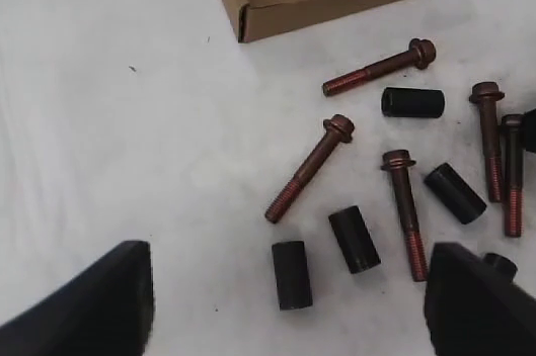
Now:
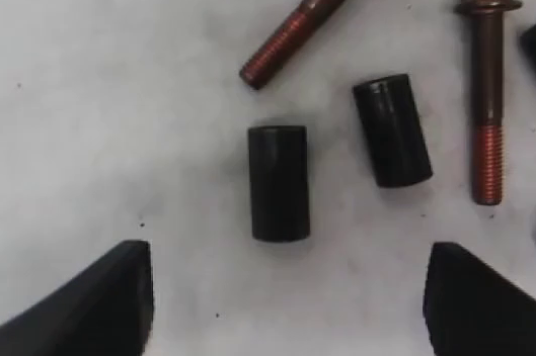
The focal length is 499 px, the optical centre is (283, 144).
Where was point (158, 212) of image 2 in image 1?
[224, 300]
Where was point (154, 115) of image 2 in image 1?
[219, 243]
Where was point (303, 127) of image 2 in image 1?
[302, 242]
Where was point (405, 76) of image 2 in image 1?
[356, 207]
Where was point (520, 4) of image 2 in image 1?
[415, 162]
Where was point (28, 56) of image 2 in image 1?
[154, 217]
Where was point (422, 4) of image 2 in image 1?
[362, 167]
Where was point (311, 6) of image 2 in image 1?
[299, 175]
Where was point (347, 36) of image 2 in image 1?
[322, 189]
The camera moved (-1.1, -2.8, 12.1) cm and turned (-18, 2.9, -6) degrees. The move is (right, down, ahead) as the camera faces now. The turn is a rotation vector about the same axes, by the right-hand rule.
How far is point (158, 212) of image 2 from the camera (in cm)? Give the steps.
Same point in image 1: (224, 300)
Lens distortion: small
Without the rotation = (224, 300) rotated by (18, -2.9, 6) degrees = (194, 131)
Shift in y = 131 - 212 = -81 px
Pixels from centre = 131 - 144 = -13 px
Depth = (focal length * move down - pixels from centre * move ahead) / shift = (499 * (-2.8) - (-13) * 12.1) / (-81) = (-1397.2 - (-157.3)) / (-81) = -1239.9 / (-81) = 15.3 cm
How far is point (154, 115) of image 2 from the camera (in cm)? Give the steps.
Same point in image 1: (219, 243)
Lens distortion: small
Without the rotation = (219, 243) rotated by (18, -2.9, 6) degrees = (192, 77)
Shift in x = 192 - 154 = 38 px
Pixels from centre = 192 - 283 = -91 px
Depth = (focal length * move right - pixels from centre * move ahead) / shift = (499 * (-1.1) - (-91) * 12.1) / 38 = (-548.9 - (-1101.1)) / 38 = 552.2 / 38 = 14.5 cm
